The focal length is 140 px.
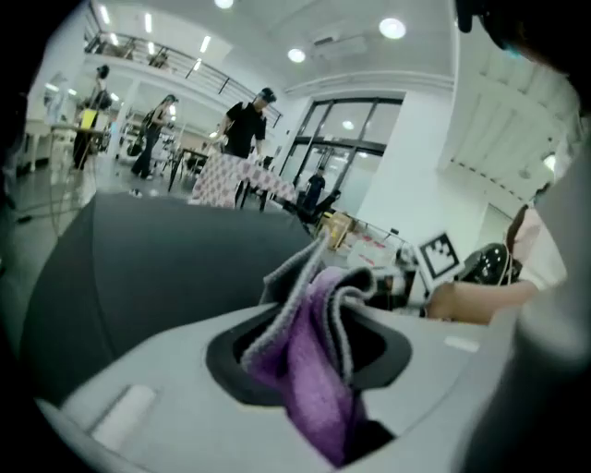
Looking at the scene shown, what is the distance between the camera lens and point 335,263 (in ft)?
6.973

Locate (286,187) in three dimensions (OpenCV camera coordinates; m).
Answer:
(-0.169, -0.536, 1.539)

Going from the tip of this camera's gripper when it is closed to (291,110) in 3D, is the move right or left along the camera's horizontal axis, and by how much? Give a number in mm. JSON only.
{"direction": "left", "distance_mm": 421}

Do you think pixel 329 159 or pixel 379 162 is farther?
pixel 329 159

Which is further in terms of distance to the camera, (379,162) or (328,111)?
(328,111)

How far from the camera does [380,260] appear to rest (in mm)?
2001

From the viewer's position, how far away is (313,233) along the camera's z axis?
9.965ft

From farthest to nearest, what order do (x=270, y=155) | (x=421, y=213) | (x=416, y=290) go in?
(x=270, y=155)
(x=421, y=213)
(x=416, y=290)

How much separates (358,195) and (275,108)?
4972mm

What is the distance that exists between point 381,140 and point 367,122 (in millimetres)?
839

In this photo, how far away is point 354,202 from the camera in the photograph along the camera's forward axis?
3.456 meters

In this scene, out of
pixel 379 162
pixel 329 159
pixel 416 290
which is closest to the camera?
pixel 416 290

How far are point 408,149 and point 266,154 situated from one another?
4.931 meters

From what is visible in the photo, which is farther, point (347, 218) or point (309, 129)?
point (309, 129)

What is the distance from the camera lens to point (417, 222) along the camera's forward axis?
226.6cm

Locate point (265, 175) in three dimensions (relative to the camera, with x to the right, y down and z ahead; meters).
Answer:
(-0.335, -0.549, 1.219)

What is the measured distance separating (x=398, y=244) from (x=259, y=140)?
2.849 metres

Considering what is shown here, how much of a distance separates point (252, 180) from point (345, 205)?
2949mm

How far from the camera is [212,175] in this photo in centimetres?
118.6

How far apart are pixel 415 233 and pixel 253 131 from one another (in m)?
3.250

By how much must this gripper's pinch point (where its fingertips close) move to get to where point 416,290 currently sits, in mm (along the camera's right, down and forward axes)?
(138, 18, 32)

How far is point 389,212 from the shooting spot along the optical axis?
2.611m

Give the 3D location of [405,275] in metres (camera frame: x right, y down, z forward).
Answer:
(0.145, 0.057, 0.164)

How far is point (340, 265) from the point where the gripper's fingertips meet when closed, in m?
2.146

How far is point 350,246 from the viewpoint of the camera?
250.5 cm

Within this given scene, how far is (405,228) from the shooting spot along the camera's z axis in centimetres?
240.7

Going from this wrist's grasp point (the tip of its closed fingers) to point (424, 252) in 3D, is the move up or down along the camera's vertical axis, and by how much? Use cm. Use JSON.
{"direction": "up", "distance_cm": 3.0}
